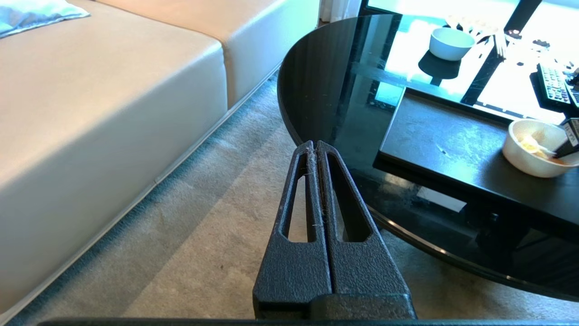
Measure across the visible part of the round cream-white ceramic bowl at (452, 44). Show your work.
Physical span ~ 10.4 cm
Edge pixels: (430, 38), (469, 49)
Span in the image = sqrt((469 - 430)**2 + (49 - 38)**2) = 41 px
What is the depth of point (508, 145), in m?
0.52
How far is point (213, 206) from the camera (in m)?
0.98
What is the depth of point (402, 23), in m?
0.97
